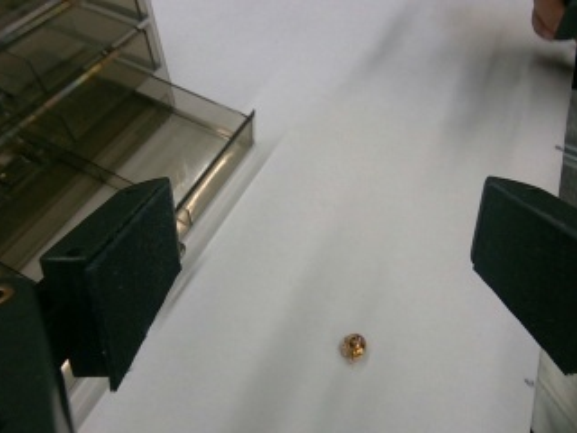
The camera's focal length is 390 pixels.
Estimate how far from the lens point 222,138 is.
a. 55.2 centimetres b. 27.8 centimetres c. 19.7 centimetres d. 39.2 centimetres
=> b
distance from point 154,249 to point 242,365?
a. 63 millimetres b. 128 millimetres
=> b
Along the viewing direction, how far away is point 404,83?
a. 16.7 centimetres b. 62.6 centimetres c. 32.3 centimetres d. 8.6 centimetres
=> c
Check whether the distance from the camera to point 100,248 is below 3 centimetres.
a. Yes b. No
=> b
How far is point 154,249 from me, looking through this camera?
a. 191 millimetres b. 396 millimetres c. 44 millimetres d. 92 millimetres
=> d
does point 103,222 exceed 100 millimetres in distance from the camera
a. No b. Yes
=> a
